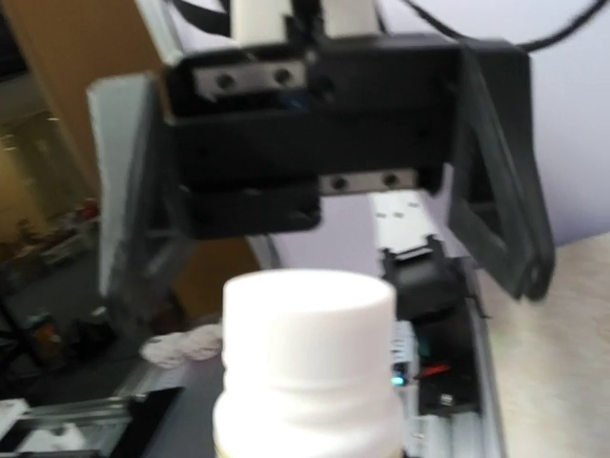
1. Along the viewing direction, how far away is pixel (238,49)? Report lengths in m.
~0.160 m
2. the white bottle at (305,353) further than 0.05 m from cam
Yes
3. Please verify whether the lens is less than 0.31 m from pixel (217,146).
Yes
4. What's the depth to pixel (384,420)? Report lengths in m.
~0.073 m
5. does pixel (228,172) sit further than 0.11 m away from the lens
Yes
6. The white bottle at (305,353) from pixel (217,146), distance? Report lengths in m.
~0.111 m
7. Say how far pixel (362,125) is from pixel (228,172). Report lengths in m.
~0.050 m
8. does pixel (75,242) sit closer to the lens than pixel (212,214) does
No
